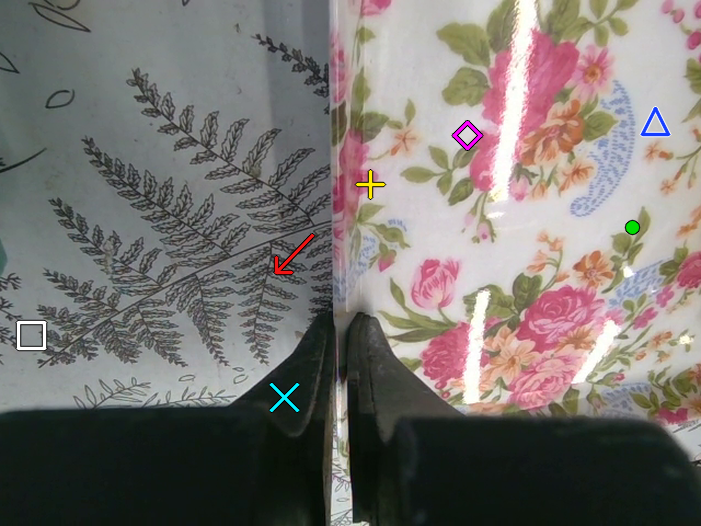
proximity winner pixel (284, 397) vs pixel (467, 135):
pixel (284, 397)
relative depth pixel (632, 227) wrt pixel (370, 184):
2.6 cm
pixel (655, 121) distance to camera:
13.4 cm
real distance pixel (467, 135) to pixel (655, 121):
5.8 cm
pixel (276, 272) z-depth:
13.8 cm
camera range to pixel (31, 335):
13.2 cm
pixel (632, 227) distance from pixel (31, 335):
18.7 cm
